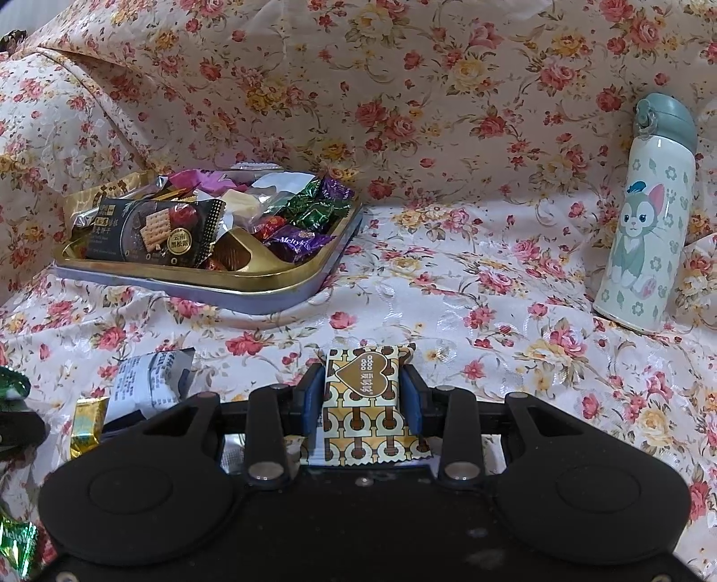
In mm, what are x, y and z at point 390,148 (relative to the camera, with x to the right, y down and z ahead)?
(23, -138, 299)

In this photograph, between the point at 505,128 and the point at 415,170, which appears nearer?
the point at 505,128

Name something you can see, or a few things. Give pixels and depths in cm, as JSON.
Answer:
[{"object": "cartoon-cat flask", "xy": [645, 215], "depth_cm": 17.7}, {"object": "snack tray", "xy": [278, 286], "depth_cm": 18.9}]

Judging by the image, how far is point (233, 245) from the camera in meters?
0.21

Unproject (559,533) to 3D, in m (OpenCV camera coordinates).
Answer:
(0.030, 0.038, 0.036)

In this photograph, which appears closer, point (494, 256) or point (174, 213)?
point (174, 213)

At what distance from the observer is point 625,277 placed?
195 mm

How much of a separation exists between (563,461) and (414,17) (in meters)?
0.28

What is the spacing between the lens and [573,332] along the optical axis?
188mm

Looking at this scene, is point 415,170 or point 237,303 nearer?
point 237,303

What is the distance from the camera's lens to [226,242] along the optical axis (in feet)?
0.70

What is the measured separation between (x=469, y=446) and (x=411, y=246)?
245 mm

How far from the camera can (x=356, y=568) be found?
0.04 meters

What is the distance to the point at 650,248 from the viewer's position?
0.582 feet

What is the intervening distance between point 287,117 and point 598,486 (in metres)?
0.35

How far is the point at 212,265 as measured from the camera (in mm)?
212

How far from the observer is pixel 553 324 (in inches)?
7.65

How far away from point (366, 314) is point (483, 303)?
0.07m
